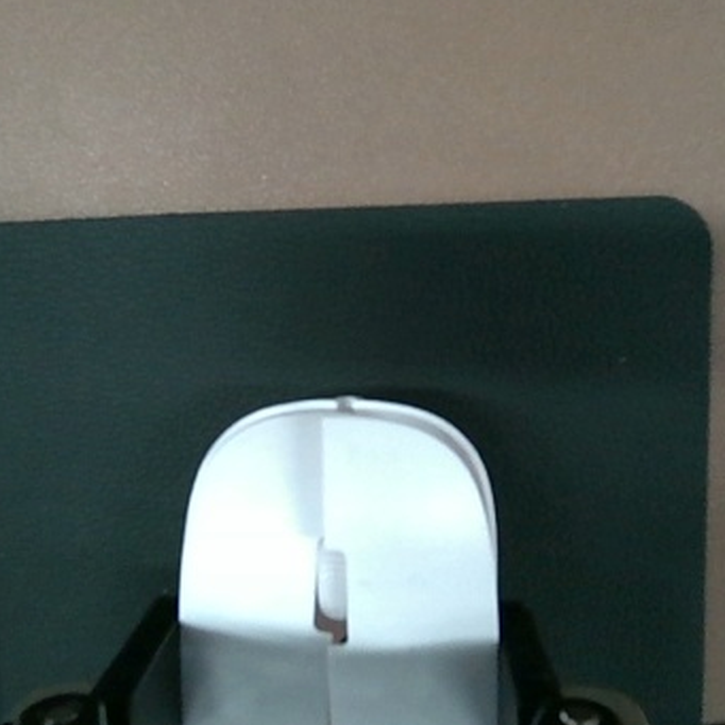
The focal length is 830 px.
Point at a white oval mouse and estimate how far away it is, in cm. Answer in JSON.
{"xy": [339, 549], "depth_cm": 13.8}
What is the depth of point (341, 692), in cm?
13.8
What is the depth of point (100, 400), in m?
0.170
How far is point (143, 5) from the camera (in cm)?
16.0
